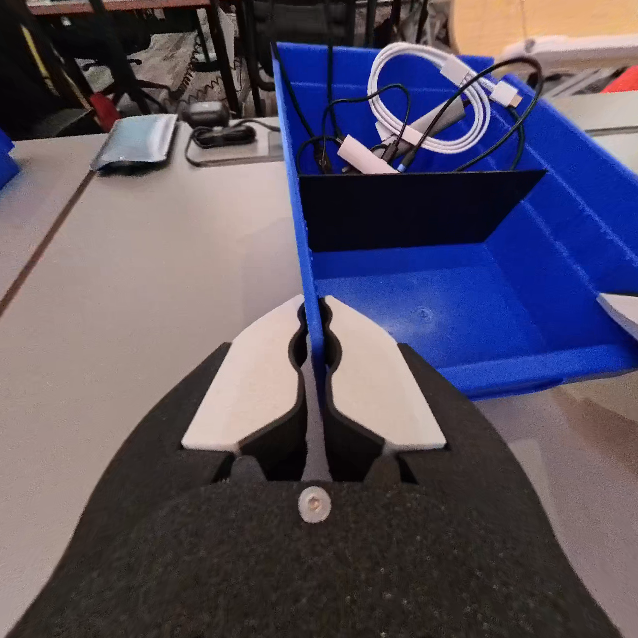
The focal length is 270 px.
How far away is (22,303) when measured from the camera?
0.905ft

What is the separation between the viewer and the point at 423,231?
24.3cm

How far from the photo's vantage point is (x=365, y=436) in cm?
6.5

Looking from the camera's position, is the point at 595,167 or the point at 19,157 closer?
the point at 595,167

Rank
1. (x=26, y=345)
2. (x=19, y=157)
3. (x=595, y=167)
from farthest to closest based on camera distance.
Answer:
(x=19, y=157) > (x=26, y=345) > (x=595, y=167)

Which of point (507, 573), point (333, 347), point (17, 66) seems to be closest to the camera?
point (507, 573)

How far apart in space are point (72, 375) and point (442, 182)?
33.8 centimetres

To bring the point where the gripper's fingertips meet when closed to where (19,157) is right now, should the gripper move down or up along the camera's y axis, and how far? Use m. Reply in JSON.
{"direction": "up", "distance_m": 0.276}

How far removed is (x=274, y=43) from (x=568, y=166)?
249 mm

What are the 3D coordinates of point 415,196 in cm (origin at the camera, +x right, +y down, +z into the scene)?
(7.5, -9.5, 20.7)

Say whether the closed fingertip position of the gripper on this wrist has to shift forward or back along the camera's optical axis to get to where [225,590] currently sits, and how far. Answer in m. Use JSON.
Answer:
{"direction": "back", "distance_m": 0.103}

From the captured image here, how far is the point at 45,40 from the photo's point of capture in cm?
71.7

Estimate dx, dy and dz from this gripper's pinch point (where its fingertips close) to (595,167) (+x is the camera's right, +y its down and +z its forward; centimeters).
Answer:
(18.7, -9.2, 3.7)

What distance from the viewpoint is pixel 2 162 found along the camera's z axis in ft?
1.381

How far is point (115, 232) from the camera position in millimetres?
336

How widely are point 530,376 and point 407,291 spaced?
113 mm

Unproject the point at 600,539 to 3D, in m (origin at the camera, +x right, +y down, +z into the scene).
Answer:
(0.169, 0.132, 0.160)

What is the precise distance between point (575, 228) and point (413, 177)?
0.400 feet

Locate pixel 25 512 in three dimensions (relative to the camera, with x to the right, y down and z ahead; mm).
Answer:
(-193, 128, 176)

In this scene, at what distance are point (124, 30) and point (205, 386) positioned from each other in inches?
99.39

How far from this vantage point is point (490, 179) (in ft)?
0.663

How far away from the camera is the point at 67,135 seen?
687 mm

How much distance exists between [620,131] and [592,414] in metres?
0.565

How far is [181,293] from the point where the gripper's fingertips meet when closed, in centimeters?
19.6

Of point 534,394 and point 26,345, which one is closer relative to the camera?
point 534,394

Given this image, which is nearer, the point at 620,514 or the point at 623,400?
the point at 620,514

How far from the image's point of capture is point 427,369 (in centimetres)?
8.3
